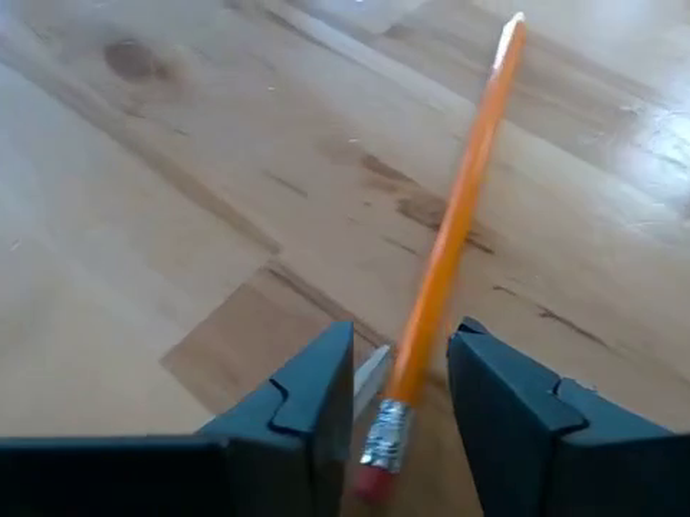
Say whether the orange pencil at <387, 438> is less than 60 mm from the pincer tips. yep
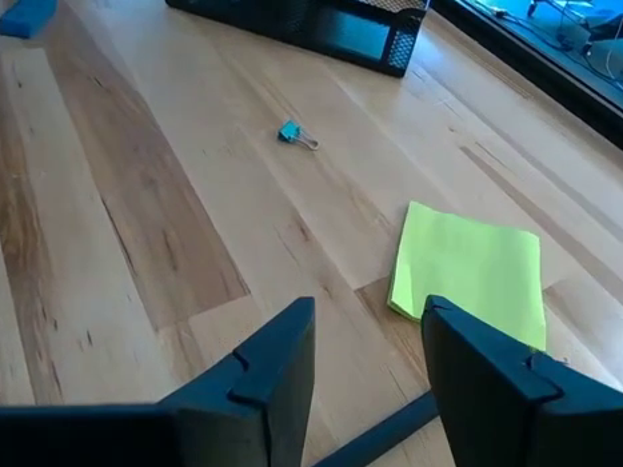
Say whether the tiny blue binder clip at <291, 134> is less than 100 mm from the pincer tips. nope
